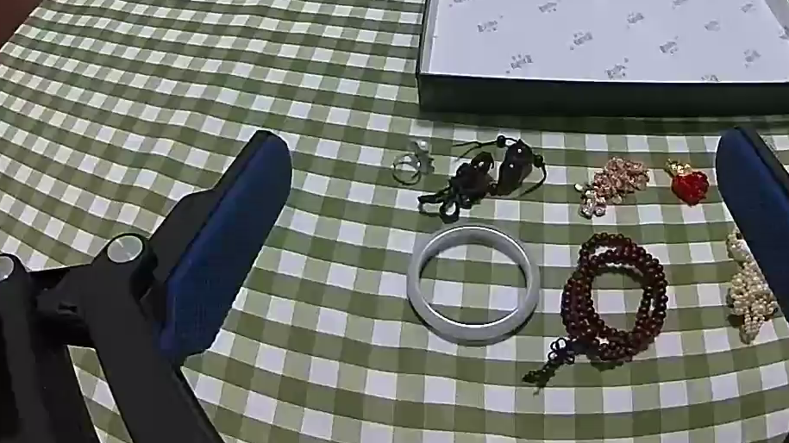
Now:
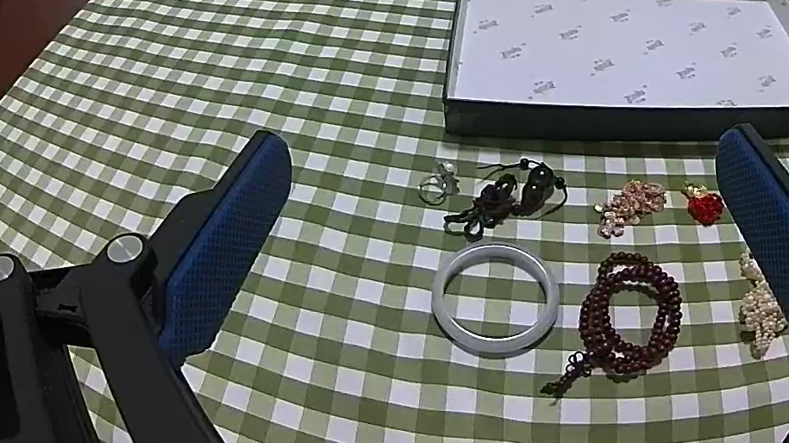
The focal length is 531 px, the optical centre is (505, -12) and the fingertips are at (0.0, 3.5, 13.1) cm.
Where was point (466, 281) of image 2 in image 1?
[443, 264]
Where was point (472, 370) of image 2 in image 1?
[450, 358]
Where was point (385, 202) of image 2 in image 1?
[357, 183]
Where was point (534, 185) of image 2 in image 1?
[511, 164]
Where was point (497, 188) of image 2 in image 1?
[473, 166]
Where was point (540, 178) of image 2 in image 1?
[517, 156]
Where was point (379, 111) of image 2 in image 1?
[351, 88]
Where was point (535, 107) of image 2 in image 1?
[513, 82]
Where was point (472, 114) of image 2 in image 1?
[447, 89]
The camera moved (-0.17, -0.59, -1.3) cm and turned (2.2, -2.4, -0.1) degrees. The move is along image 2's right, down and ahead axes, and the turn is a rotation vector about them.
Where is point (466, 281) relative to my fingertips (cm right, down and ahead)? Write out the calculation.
Match in image 1: (443, 264)
Lens distortion: too large to triangulate
Depth ≈ 26.2 cm
Right of the camera ≈ -2.2 cm
Down from the camera ≈ 16.3 cm
From the fingertips = (right, down, depth) - fingertips = (-2.2, 16.3, 26.2) - (0.0, 3.5, 13.1) = (-2.2, 12.8, 13.1) cm
Would closing now pinch that exact spot? no
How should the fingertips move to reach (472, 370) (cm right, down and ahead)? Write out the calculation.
Match in image 1: (450, 358)
Lens distortion: too large to triangulate
Depth ≈ 21.6 cm
Right of the camera ≈ -1.7 cm
Down from the camera ≈ 19.3 cm
From the fingertips = (right, down, depth) - fingertips = (-1.7, 19.3, 21.6) - (0.0, 3.5, 13.1) = (-1.7, 15.8, 8.5) cm
Would closing now pinch that exact spot? no
